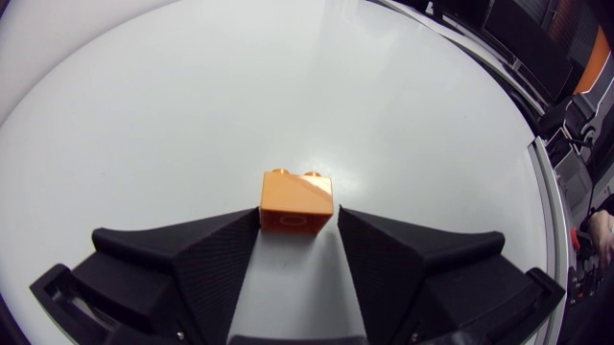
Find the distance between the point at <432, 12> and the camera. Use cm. Roughly 101.9 cm from the viewpoint.
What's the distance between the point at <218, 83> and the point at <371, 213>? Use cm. approx 16.4 cm
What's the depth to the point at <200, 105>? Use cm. I'd estimate 16.1 cm.
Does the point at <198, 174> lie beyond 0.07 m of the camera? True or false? True.
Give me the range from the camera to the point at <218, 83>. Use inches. Somewhere near 7.1 in.
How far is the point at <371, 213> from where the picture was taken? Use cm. Roughly 12.6 cm from the viewpoint.
